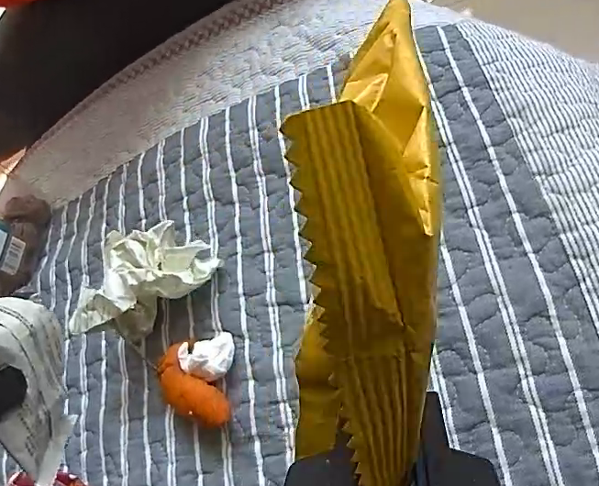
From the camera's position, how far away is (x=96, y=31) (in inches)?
21.16

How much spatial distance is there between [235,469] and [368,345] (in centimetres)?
25.0

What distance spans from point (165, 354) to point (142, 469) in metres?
0.076

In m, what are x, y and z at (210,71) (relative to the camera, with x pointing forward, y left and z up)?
(0.477, 0.081, 0.149)

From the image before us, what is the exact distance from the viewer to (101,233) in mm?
449

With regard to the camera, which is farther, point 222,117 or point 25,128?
point 25,128

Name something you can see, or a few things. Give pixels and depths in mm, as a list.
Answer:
- yellow snack bag (379, 264): 77 mm

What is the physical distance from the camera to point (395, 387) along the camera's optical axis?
84mm

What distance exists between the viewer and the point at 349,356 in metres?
0.081

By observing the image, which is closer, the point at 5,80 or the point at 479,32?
the point at 479,32

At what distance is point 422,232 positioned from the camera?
0.261 feet

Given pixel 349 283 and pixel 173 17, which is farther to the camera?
pixel 173 17

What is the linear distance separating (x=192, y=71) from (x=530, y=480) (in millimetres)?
426

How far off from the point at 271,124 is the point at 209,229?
0.285 ft

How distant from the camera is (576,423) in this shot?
22.2 cm

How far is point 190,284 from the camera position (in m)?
0.357

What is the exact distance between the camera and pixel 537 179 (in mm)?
286

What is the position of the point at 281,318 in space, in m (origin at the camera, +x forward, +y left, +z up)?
(0.328, 0.011, -0.044)
